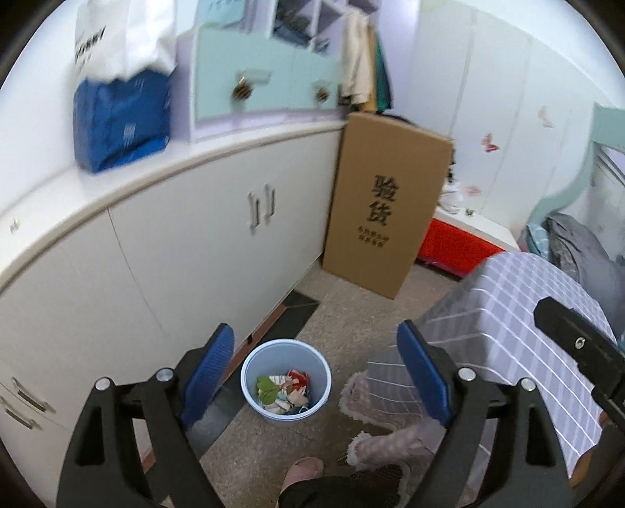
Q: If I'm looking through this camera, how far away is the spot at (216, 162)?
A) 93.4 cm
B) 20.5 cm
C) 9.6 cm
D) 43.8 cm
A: D
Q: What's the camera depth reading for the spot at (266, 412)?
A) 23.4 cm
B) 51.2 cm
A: B
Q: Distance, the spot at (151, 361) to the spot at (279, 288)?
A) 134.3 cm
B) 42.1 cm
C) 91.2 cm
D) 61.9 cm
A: D
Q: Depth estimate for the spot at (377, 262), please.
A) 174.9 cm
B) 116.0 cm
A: B
